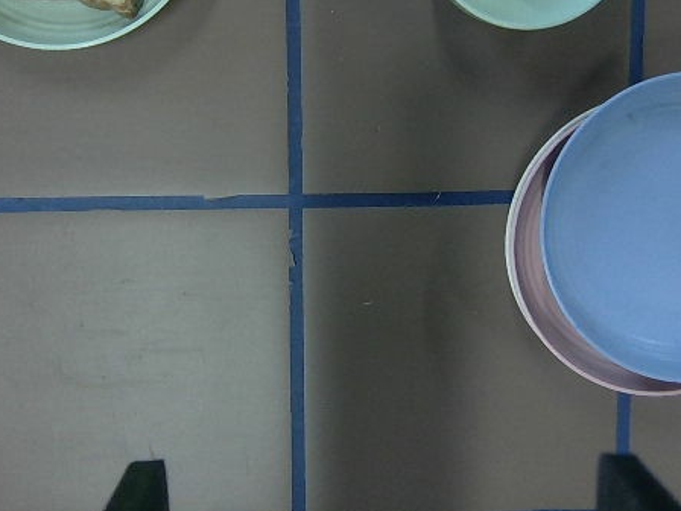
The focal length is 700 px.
So how far is the surface at (426,57) from the surface at (189,332) in centimeters? 25.7 centimetres
How far would I have to move to get from the surface at (608,336) to the surface at (674,228) in a straight line in centimeters? 9.1 centimetres
Could you tell me how far apart the surface at (207,95) and the surface at (605,251) really are in centimeters? 30.3 centimetres
How far away does the surface at (108,265) sit from the point where this was shot in centimeters? 49.4 centimetres
